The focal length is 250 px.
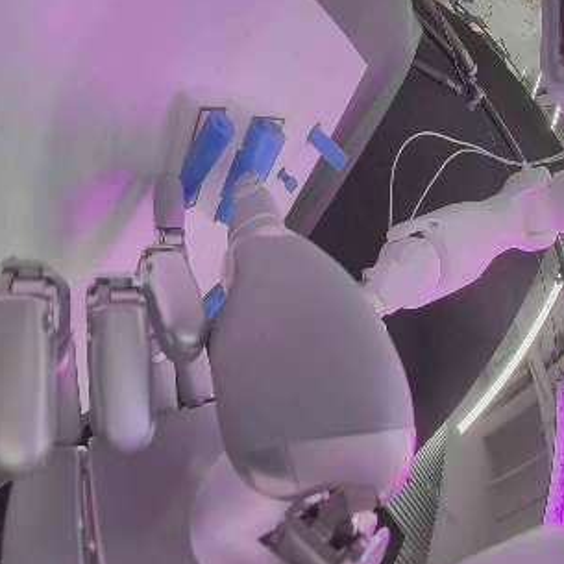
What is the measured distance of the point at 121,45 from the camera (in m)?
0.058

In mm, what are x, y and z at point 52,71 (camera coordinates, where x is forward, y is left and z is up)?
(43, 68, 53)

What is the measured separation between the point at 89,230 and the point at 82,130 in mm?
47

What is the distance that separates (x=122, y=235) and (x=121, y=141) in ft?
0.174

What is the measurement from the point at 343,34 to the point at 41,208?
0.797 ft

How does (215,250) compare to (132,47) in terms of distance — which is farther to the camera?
(215,250)

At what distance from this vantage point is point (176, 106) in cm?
9.7

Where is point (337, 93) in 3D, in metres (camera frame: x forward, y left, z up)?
(0.243, -0.069, 0.161)

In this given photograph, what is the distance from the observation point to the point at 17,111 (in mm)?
39

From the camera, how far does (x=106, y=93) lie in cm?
6.4

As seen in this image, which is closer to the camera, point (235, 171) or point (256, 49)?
point (256, 49)

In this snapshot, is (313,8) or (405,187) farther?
(405,187)

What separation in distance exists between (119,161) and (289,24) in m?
0.119

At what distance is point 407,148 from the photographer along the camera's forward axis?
655 millimetres

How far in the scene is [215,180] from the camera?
0.469 ft

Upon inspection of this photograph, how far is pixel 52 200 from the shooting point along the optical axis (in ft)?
0.228

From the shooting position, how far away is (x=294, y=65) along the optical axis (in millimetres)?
151

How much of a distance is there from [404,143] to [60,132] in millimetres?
787

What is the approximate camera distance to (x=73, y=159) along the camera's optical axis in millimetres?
68

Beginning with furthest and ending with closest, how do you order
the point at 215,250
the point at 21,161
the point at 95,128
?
the point at 215,250
the point at 95,128
the point at 21,161

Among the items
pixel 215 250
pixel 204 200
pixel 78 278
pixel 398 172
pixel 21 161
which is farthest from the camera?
pixel 398 172

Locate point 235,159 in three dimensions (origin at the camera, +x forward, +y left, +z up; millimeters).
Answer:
(139, 26, 58)

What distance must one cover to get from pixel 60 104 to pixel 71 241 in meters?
0.059
